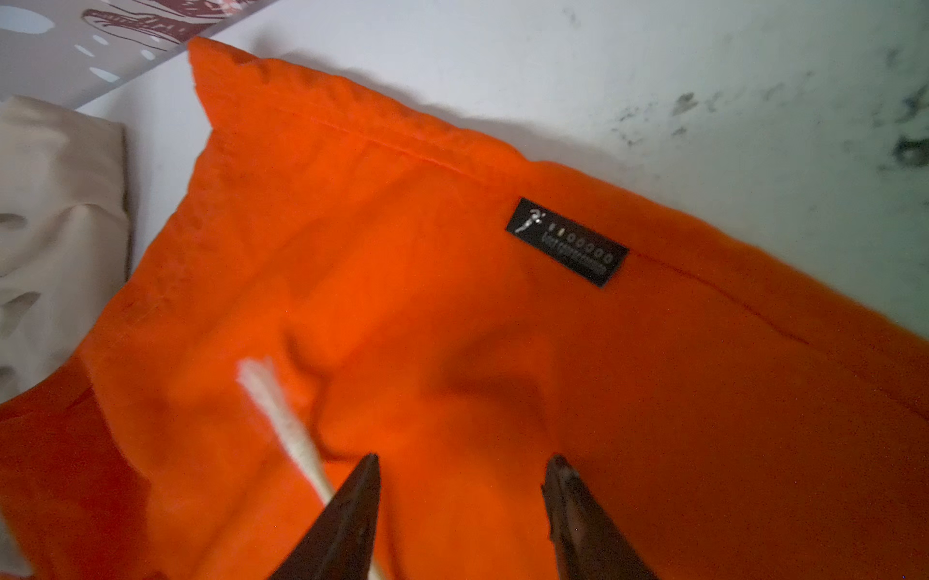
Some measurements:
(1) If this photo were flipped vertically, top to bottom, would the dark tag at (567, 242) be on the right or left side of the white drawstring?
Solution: right
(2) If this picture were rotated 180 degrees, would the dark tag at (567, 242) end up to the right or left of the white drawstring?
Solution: left
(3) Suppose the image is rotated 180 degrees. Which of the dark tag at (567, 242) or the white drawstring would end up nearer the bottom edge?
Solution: the dark tag
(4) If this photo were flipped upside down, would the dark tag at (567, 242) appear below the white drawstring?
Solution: yes
